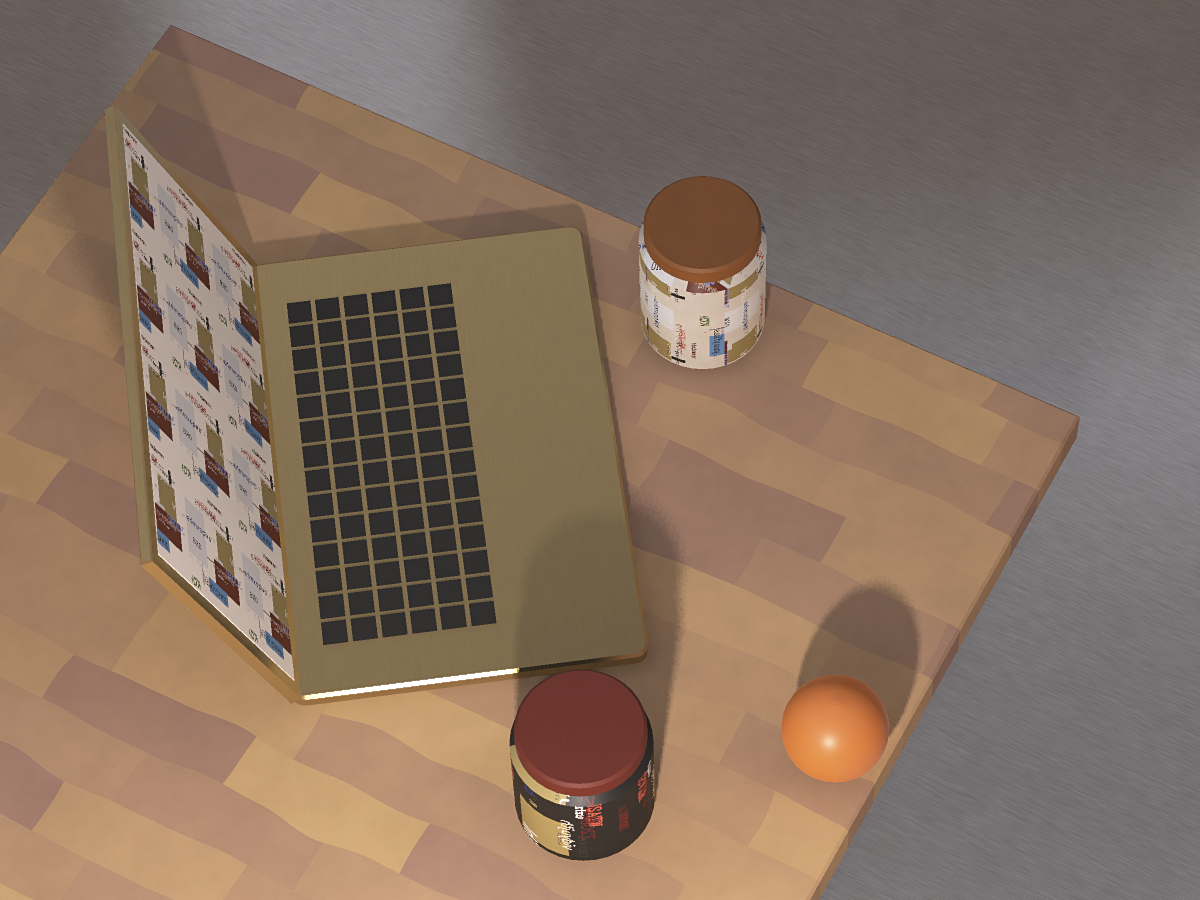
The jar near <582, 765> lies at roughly 2.3 m from the camera.
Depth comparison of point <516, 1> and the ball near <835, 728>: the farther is point <516, 1>.
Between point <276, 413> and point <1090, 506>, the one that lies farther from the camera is point <1090, 506>.
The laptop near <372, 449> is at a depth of 2.5 m.
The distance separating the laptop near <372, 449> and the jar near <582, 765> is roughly 0.3 m.
